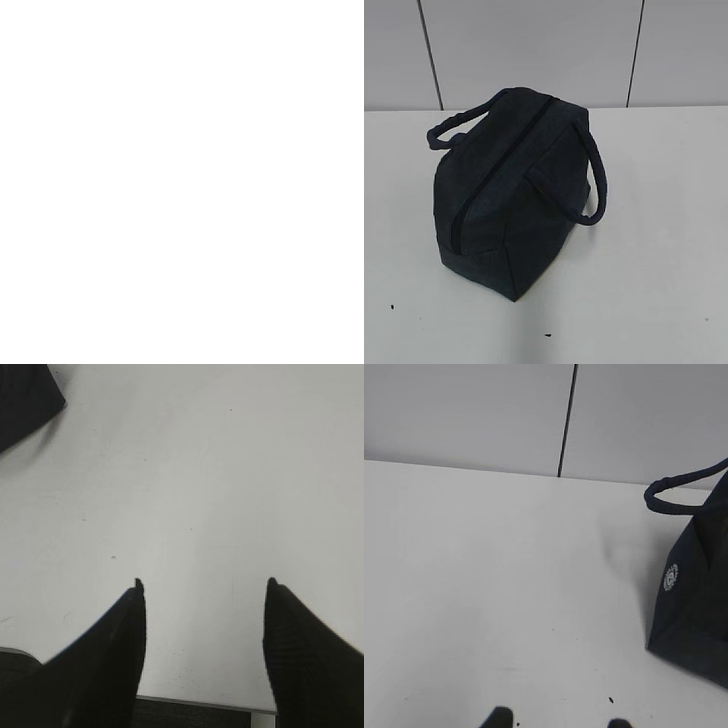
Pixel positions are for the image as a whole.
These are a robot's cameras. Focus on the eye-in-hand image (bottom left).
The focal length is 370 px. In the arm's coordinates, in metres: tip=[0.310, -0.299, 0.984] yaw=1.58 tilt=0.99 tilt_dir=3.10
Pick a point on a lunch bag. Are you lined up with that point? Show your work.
Lunch bag: pixel (4, 403)
Going straight down, the gripper lands at: (184, 706)
Gap right in the picture ≈ -0.198 m
Gap up in the picture ≈ 0.294 m
Picture right, in the arm's axes = (cos(yaw), sin(yaw)) = (cos(1.58), sin(1.58)) = (-0.009, 1.000)
Picture up, in the arm's axes = (-sin(yaw), cos(yaw)) = (-1.000, -0.009)
Move = gap right · picture right + gap up · picture up = -0.198 · (-0.009, 1.000) + 0.294 · (-1.000, -0.009) = (-0.292, -0.201) m
Target = tip + move = (0.310, -0.299) + (-0.292, -0.201) = (0.018, -0.500) m
Length of the move = √((-0.292)² + (-0.201)²) = 0.354 m
Lined up (within 0.02 m)? 0.354 ≥ 0.02, so no
